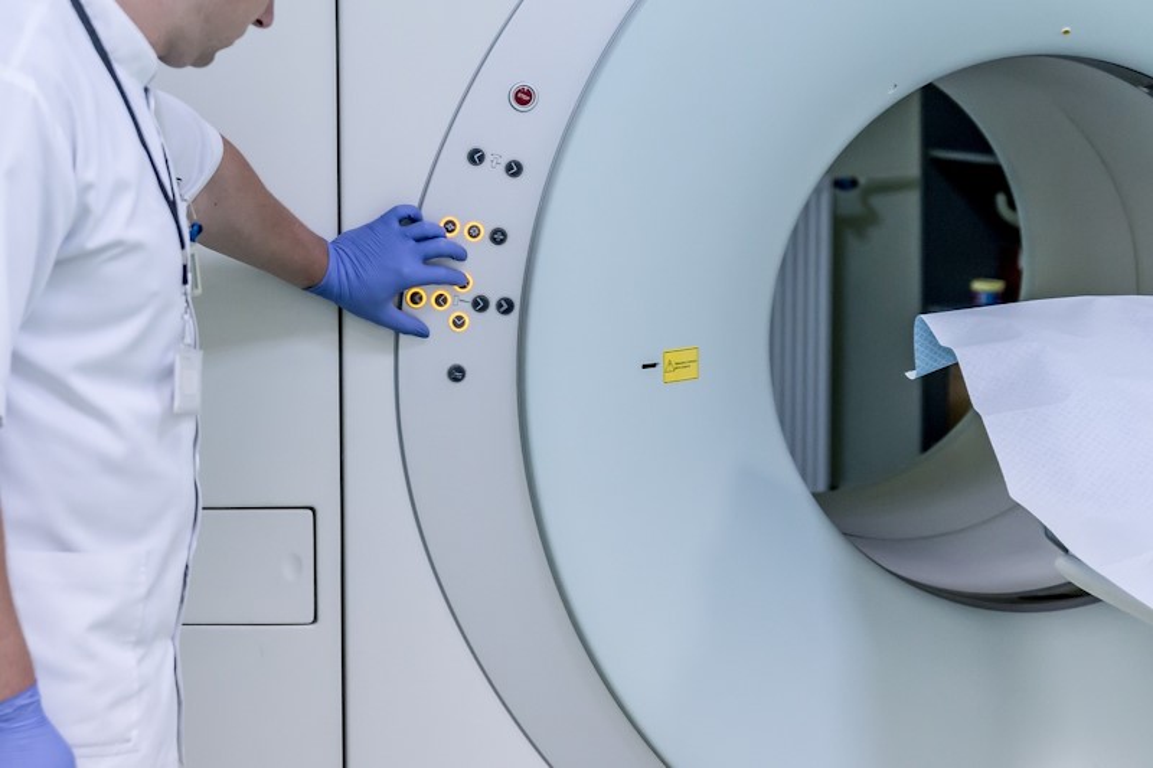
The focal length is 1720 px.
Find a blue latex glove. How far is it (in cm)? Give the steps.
Location: (388, 267)
Edge pixels: (317, 294), (454, 242)
Size in the image = sqrt((454 - 317)^2 + (294 - 242)^2) = 147 px
Real size: about 18.5 cm
Depth = focal length * real size / size in the image = 1720 * 18.5 / 147 = 216.5 cm
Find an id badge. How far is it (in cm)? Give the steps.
Location: (188, 381)
Edge pixels: (185, 412), (190, 346)
Size in the image = sqrt((190 - 185)^2 + (412 - 346)^2) = 66 px
Real size: about 7.8 cm
Depth = focal length * real size / size in the image = 1720 * 7.8 / 66 = 203.3 cm
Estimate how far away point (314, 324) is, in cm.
223.5
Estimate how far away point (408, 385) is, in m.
2.221
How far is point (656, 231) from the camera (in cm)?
218.8
